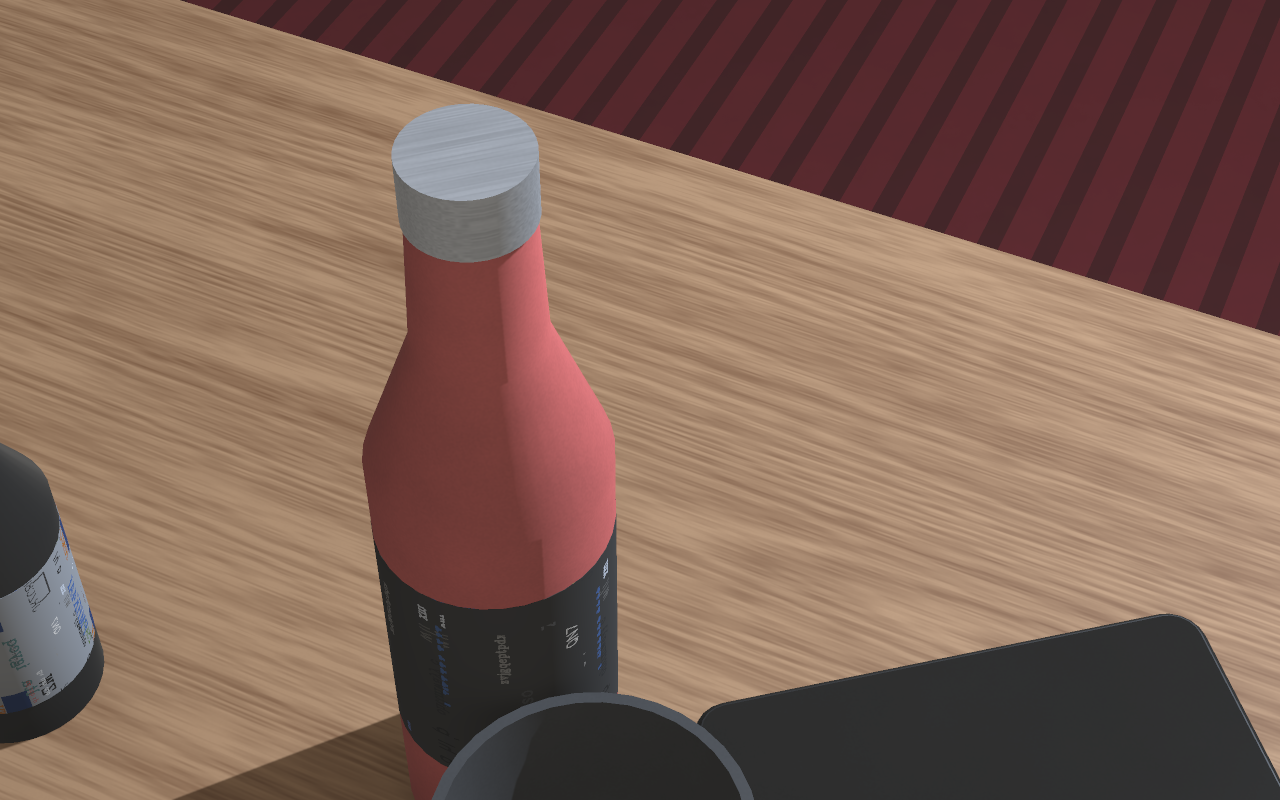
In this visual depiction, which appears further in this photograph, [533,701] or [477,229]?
[533,701]

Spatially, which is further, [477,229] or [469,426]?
[469,426]

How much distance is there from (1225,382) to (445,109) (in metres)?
0.358

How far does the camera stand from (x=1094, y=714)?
0.596 metres

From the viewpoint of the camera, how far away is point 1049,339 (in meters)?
0.707

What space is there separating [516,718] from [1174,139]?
1732 millimetres

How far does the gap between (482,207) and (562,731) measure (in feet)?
0.537

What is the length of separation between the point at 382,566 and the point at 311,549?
0.491 ft

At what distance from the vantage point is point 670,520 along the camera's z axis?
2.145ft

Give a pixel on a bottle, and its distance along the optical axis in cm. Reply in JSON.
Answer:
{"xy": [485, 454], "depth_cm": 46.0}

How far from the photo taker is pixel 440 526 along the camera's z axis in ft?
1.543

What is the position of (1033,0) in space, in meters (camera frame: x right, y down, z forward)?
(0.430, -0.437, 2.266)

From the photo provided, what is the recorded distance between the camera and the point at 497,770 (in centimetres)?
51.9

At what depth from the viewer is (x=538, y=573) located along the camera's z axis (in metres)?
0.482

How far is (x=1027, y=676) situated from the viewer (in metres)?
0.604

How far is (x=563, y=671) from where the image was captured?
516mm

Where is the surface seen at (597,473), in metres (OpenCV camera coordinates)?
(-0.010, 0.017, 0.480)

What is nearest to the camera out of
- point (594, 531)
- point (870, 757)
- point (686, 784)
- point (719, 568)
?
point (594, 531)
